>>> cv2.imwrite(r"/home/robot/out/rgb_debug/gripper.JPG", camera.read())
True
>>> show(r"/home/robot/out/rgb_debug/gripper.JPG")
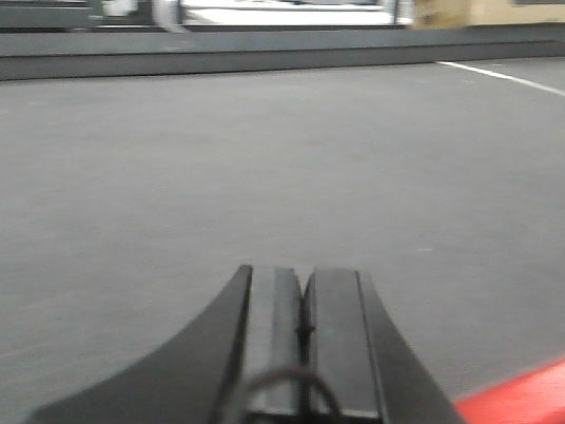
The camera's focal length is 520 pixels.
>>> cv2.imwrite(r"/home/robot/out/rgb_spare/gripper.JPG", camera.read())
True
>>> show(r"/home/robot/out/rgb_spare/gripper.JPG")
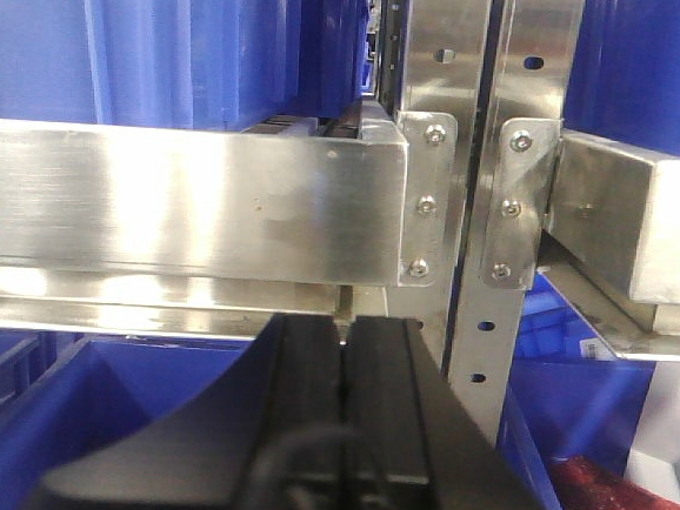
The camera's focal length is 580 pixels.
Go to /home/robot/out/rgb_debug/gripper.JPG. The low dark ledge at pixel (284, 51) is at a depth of 1079 millimetres.
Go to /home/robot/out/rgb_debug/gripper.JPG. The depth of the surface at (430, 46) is 1257 millimetres.
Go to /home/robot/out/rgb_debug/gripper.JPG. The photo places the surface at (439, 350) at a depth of 314 millimetres.
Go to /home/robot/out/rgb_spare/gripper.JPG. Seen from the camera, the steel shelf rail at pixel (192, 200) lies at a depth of 264 millimetres.
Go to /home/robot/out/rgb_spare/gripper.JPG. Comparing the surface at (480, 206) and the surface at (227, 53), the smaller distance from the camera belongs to the surface at (227, 53).
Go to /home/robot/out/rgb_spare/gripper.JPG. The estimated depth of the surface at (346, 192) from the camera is 266 millimetres.
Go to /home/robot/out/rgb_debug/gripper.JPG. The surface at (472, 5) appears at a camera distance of 1245 millimetres.
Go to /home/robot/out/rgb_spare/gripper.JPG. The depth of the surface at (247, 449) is 68 millimetres.
